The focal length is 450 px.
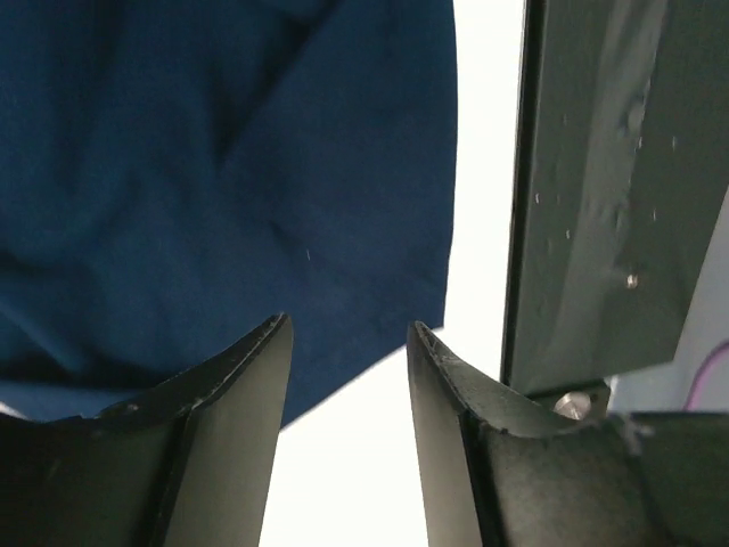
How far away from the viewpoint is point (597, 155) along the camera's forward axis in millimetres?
241

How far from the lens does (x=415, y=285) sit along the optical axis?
259 mm

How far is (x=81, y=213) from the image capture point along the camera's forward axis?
0.20m

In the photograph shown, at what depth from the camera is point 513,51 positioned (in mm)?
209

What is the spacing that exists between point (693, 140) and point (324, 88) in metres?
0.21

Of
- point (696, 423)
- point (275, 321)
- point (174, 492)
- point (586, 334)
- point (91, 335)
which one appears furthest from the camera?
point (586, 334)

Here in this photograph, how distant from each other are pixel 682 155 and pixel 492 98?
4.93 inches

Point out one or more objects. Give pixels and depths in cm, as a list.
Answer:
- navy t-shirt (229, 149): 20.3 cm

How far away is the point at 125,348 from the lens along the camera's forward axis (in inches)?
9.48

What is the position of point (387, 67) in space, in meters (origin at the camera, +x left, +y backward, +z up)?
(-0.011, -0.199, 0.094)

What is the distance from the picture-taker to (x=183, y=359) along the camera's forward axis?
251 millimetres

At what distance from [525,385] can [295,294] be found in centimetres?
18.2

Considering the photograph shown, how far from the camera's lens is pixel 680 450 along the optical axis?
0.03m

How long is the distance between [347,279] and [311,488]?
0.576ft

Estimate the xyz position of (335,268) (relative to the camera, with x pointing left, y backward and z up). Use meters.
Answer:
(0.014, -0.244, 0.006)

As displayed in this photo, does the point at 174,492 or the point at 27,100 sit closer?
the point at 174,492

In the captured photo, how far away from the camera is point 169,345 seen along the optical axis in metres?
0.24

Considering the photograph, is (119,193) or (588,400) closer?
(119,193)
